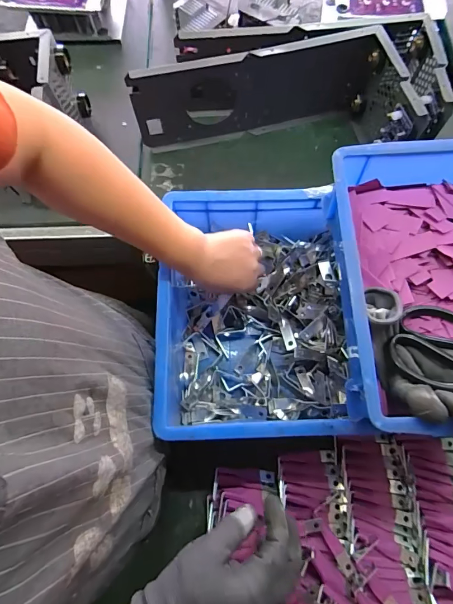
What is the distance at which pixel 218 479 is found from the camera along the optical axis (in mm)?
485

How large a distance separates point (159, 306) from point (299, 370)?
22.6 centimetres

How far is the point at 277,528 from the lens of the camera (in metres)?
0.319

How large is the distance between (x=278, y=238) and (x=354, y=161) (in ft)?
0.538

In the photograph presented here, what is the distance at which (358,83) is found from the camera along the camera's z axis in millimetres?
633

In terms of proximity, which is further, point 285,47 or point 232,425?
point 285,47

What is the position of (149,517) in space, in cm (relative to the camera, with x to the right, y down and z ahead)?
(-8.2, 22.9, 39.1)

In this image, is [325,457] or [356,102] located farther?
[356,102]

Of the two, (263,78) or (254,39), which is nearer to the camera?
(254,39)

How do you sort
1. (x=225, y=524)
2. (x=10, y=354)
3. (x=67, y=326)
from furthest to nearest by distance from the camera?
(x=225, y=524) > (x=67, y=326) > (x=10, y=354)

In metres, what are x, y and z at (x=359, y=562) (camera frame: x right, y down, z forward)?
(0.158, 0.309, 0.435)

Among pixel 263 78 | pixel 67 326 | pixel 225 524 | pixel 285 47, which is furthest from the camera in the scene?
pixel 263 78

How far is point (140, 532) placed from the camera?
0.379 m

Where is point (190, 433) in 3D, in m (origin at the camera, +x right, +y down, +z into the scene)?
(-0.037, 0.136, 0.378)

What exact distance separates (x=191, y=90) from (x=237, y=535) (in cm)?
62.4

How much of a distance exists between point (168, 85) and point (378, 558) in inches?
28.46

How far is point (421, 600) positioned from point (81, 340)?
49.8cm

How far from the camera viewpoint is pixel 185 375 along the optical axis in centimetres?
52.1

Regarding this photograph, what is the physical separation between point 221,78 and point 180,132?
10.9cm

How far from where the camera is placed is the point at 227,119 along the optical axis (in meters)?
0.656

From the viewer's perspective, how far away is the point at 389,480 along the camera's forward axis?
48.2 centimetres

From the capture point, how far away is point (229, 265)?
43.1 centimetres

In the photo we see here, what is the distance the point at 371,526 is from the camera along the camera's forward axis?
1.505 feet
